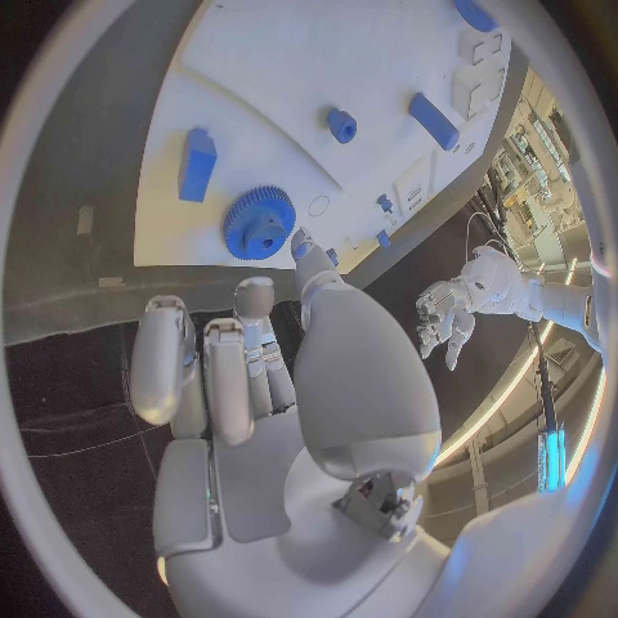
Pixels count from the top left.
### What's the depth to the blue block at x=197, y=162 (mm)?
Depth: 53 mm.

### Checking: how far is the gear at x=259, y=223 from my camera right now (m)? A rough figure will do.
Roughly 0.11 m from the viewpoint.

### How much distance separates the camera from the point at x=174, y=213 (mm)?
I'd estimate 87 mm.

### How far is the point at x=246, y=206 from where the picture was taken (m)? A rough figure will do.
0.10 m, roughly.

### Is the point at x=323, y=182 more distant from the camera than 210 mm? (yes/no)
No.

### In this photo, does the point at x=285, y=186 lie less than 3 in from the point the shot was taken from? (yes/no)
No.

